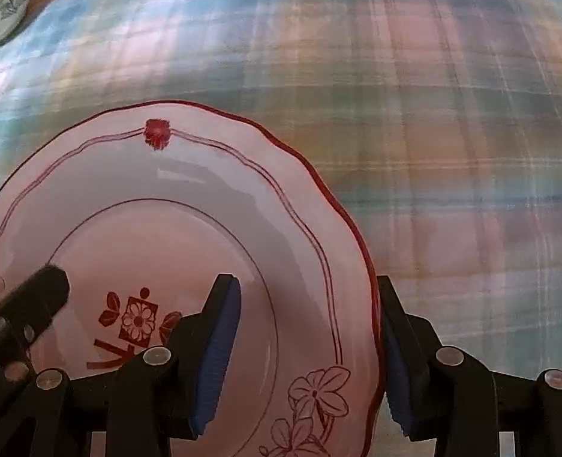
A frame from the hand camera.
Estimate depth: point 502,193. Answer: Approximately 0.15 metres
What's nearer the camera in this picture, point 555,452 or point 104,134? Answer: Point 555,452
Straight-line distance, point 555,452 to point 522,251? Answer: Approximately 0.12 metres
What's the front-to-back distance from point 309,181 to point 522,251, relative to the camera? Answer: Approximately 0.03 metres
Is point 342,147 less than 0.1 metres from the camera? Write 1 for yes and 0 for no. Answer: 0
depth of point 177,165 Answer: Approximately 0.13 metres
